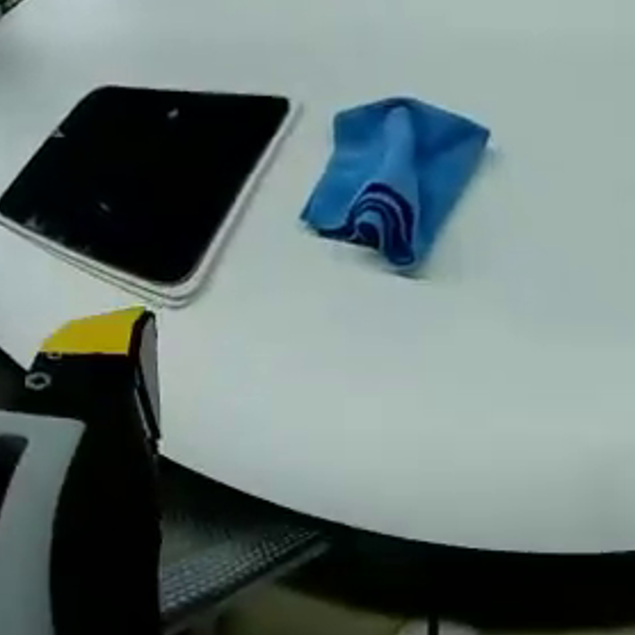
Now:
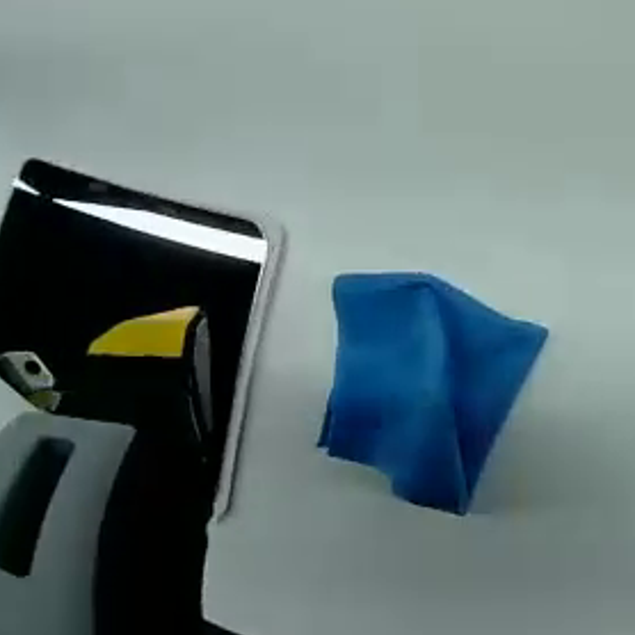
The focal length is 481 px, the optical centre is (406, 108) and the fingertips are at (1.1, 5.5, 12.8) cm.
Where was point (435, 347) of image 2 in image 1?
[405, 138]
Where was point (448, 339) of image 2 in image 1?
[416, 133]
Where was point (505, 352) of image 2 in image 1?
[459, 143]
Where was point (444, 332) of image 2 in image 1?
[413, 129]
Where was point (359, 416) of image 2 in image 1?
[338, 192]
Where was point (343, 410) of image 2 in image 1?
[326, 190]
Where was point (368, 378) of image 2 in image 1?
[350, 167]
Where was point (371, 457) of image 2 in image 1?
[344, 223]
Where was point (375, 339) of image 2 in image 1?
[360, 142]
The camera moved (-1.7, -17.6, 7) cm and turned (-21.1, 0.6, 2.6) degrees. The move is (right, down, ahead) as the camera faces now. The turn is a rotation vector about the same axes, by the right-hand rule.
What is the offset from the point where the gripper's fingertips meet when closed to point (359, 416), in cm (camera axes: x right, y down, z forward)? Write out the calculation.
Match in image 1: (338, 192)
Lens distortion: too large to triangulate
Estimated depth ≈ 17.0 cm
Right of the camera ≈ -2.0 cm
Down from the camera ≈ 12.9 cm
From the fingertips = (right, down, depth) - fingertips = (-2.0, 12.9, 17.0) - (1.1, 5.5, 12.8) = (-3.1, 7.4, 4.2) cm
Between the fingers? no
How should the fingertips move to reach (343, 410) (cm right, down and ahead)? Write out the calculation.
Match in image 1: (326, 190)
Lens distortion: too large to triangulate
Estimated depth ≈ 17.3 cm
Right of the camera ≈ -2.7 cm
Down from the camera ≈ 12.7 cm
From the fingertips = (right, down, depth) - fingertips = (-2.7, 12.7, 17.3) - (1.1, 5.5, 12.8) = (-3.8, 7.2, 4.5) cm
Between the fingers? no
